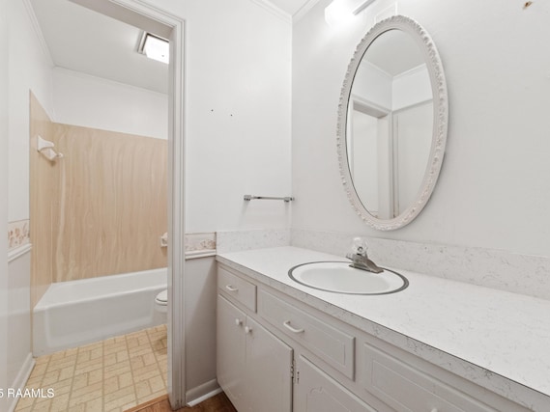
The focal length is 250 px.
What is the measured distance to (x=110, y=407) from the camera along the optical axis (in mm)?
1376

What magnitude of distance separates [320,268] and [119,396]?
1417mm

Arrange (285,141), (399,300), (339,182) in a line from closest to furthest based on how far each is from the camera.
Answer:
(399,300) → (339,182) → (285,141)

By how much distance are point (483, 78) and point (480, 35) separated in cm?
17

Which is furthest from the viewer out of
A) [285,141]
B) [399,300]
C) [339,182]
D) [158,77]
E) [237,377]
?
[158,77]

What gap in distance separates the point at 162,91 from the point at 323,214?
2.52 metres

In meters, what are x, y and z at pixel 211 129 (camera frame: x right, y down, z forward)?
(-0.38, -0.46, 1.48)

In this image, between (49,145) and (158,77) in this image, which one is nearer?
(49,145)

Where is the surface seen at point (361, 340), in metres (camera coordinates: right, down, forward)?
(0.24, 0.37, 0.68)

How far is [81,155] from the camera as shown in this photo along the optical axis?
2.50m

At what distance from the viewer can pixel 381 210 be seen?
49.4 inches

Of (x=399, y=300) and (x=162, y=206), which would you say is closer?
(x=399, y=300)

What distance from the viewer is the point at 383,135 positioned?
1.27 meters

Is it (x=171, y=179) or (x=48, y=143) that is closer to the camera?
(x=171, y=179)

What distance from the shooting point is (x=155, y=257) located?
2.85 metres

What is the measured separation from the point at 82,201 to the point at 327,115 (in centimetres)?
250

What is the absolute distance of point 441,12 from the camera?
1.04m

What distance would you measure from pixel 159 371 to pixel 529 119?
7.66 ft

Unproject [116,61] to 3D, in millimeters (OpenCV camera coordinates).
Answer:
(-1476, -1352, 2317)

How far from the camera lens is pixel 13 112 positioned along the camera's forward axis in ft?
4.67

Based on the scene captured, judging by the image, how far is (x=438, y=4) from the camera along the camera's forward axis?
1.05m

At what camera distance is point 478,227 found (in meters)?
0.93

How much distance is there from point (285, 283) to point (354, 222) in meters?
0.64
